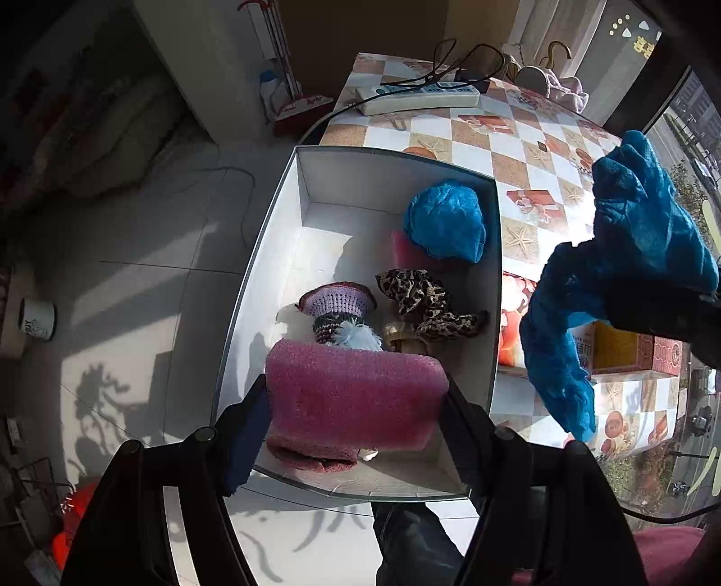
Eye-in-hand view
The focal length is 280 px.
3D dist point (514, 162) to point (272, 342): 45 centimeters
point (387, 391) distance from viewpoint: 10 centimeters
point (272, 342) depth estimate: 29 centimeters
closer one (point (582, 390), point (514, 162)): point (582, 390)
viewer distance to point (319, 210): 33 centimeters
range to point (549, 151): 36 centimeters
